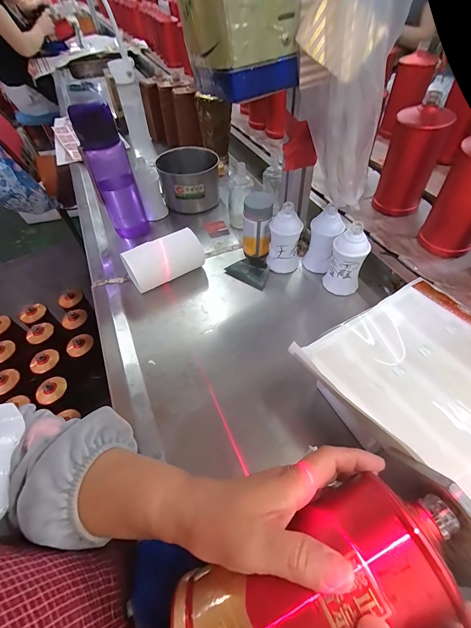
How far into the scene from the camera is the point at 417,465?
0.734 feet

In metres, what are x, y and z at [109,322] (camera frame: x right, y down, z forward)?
(-0.210, 0.016, 0.490)

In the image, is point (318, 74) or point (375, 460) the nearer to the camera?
point (375, 460)

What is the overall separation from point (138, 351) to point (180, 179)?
1.241 ft

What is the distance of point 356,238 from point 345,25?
0.234 metres

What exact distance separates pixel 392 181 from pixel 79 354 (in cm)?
97.0

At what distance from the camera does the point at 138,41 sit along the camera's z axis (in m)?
1.686

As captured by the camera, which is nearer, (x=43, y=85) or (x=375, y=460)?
(x=375, y=460)

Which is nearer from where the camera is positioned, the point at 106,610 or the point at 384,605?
the point at 384,605

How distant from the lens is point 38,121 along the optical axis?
5.795ft

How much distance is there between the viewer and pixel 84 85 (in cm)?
143.1

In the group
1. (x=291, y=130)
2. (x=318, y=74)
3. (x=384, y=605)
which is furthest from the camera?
(x=291, y=130)

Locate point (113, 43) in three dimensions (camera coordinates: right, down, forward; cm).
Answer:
(-79.1, -175.4, 194.9)

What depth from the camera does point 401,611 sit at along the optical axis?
0.509ft

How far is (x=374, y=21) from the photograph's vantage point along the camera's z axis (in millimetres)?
293

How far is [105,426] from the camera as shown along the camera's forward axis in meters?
0.274

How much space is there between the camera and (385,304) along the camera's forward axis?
1.275 ft

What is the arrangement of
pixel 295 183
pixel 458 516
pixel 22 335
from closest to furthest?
pixel 458 516 → pixel 295 183 → pixel 22 335

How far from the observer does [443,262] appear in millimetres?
502

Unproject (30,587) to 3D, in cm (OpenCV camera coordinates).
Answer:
(-13.1, 17.6, 18.4)

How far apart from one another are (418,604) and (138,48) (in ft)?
7.819

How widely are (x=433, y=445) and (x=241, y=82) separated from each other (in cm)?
43.7

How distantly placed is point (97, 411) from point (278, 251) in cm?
37.3
